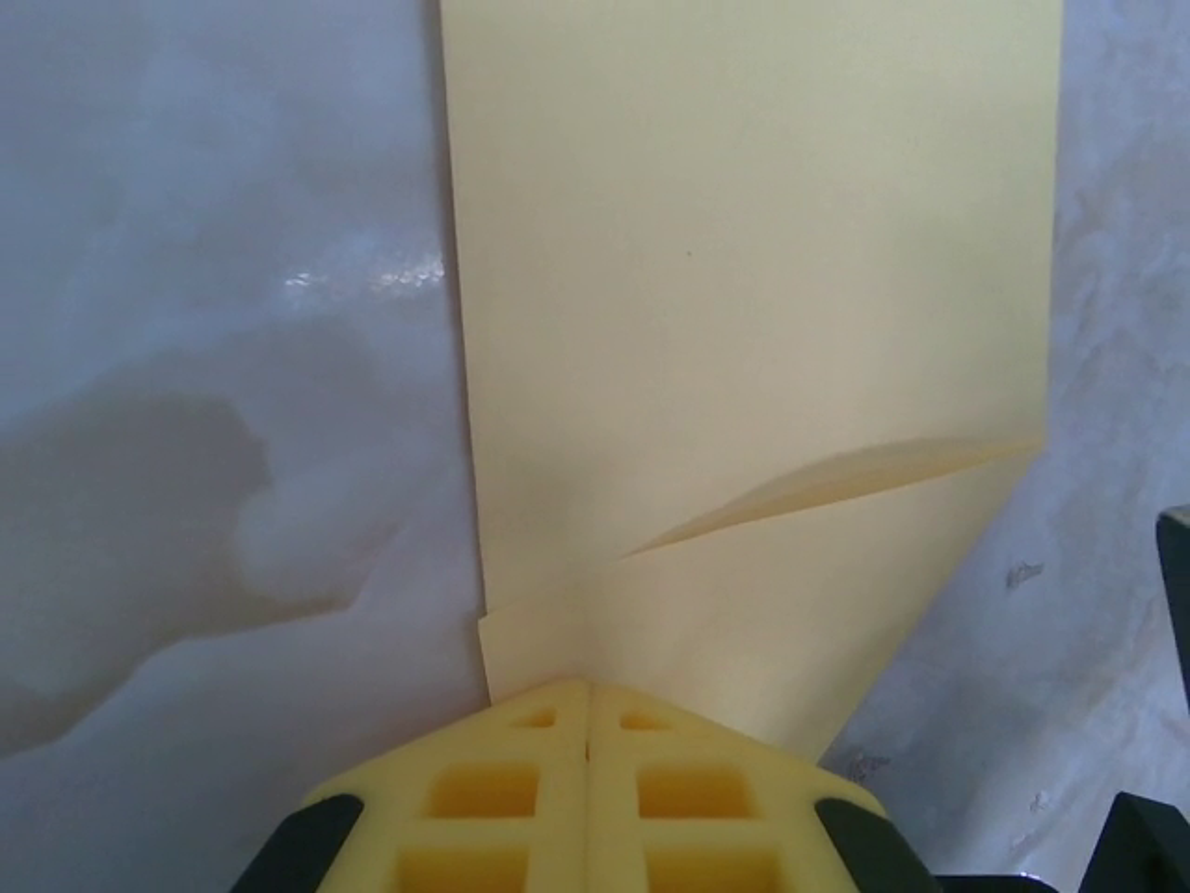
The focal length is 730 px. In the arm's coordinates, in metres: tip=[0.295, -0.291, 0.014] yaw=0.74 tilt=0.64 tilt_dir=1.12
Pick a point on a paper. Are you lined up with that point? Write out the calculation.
Paper: pixel (753, 224)
Spot straight below the gripper: (584, 715)
Gap right in the picture: about 0.024 m
Gap up in the picture: about 0.062 m
Picture right, in the arm's axes = (cos(yaw), sin(yaw)) = (cos(0.74), sin(0.74)) = (0.738, 0.674)
Picture up, in the arm's axes = (-sin(yaw), cos(yaw)) = (-0.674, 0.738)
Move = gap right * picture right + gap up * picture up = 0.024 * (0.738, 0.674) + 0.062 * (-0.674, 0.738) = (-0.024, 0.062) m
New position = tip + move = (0.295, -0.291) + (-0.024, 0.062) = (0.271, -0.229) m
Distance to move = sqrt((-0.024)^2 + 0.062^2) = 0.066 m
Lined up (within 0.02 m)? 0.066 >= 0.02, so no
